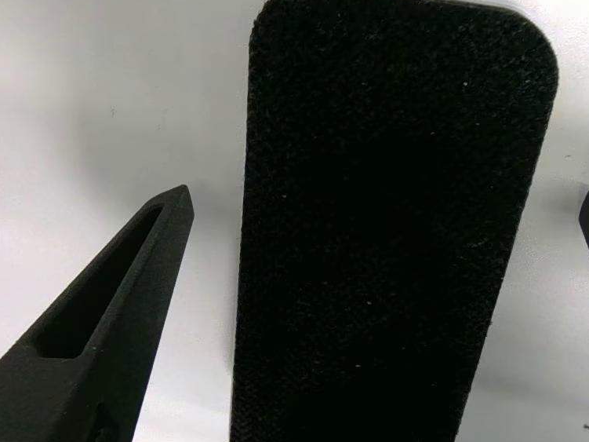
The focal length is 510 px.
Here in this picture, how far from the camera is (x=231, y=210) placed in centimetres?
13.7

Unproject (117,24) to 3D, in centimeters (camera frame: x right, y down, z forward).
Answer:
(-4.1, -4.6, 12.3)

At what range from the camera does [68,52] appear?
0.13 m

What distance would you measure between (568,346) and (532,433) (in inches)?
1.31

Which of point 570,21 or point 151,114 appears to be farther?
point 151,114

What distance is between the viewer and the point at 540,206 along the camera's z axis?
0.12 meters

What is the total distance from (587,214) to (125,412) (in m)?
0.11

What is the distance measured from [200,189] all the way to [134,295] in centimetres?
5.2

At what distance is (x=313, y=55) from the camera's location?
0.316 feet

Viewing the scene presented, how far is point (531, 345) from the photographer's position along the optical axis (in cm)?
13.9

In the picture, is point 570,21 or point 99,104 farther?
point 99,104

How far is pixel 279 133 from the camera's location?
10.3 cm

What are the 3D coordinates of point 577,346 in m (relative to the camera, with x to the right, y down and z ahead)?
(0.080, 0.036, 0.137)

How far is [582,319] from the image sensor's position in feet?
0.44

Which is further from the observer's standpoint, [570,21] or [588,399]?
[588,399]

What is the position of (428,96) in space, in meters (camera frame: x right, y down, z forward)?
(0.026, -0.024, 0.095)

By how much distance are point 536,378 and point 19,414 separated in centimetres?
13.2

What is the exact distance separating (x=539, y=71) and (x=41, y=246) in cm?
13.5

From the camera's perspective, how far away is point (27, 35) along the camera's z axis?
12.7 cm

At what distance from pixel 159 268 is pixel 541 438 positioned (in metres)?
0.13

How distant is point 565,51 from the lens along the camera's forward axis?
109mm

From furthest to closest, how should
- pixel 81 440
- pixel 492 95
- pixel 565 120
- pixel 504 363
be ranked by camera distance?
pixel 504 363 → pixel 565 120 → pixel 492 95 → pixel 81 440

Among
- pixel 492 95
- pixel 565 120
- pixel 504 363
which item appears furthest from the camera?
pixel 504 363
